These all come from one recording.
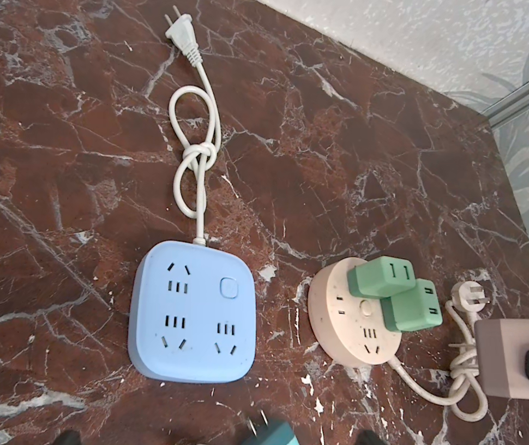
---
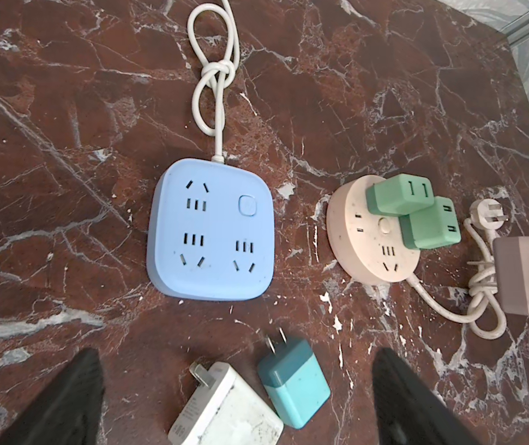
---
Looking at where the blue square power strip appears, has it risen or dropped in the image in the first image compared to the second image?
dropped
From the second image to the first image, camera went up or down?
up
